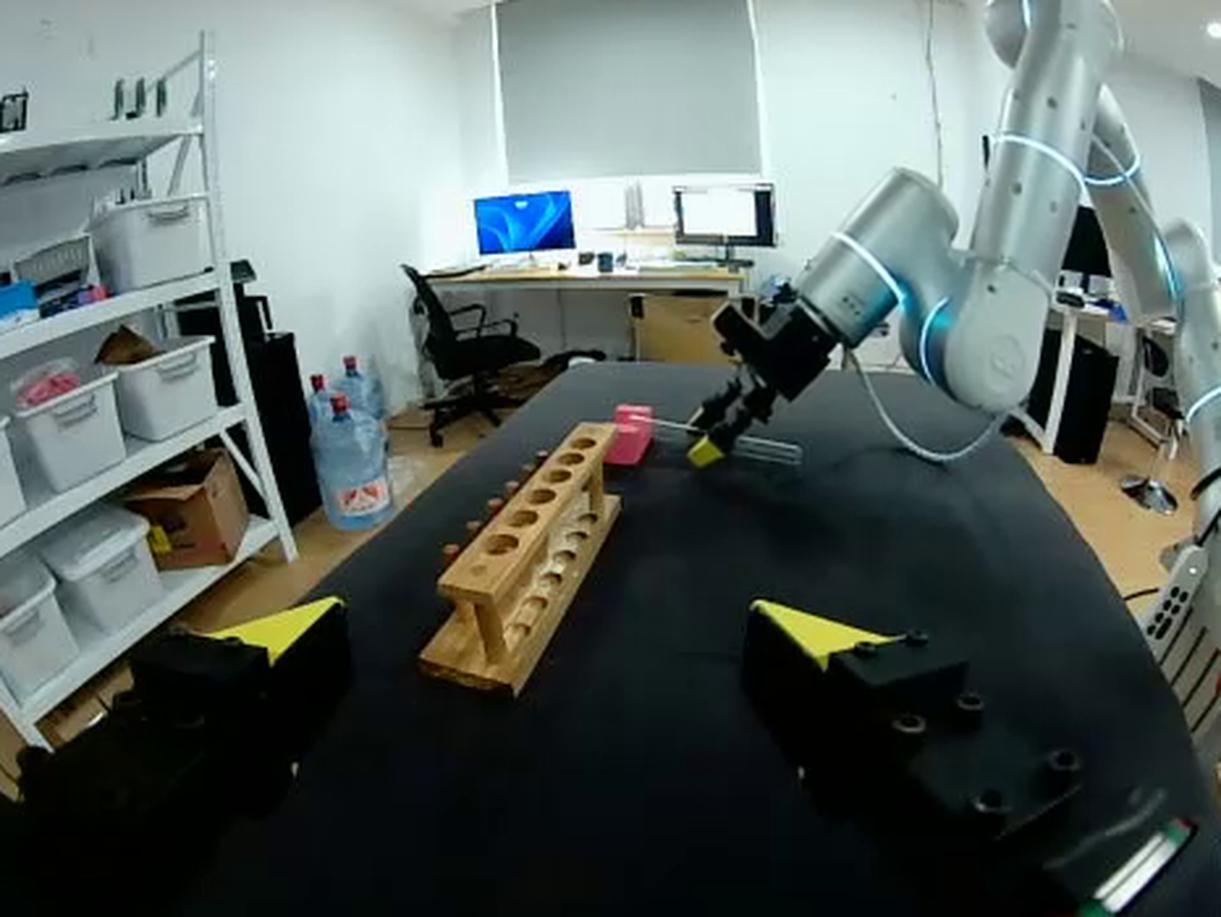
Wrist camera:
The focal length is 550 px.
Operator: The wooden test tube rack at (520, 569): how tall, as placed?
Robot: 8 cm
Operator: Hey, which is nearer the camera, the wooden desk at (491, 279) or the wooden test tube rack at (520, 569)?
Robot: The wooden test tube rack
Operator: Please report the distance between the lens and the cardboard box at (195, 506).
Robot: 135 cm
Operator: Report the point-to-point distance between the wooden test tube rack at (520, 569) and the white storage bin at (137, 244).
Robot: 141 cm
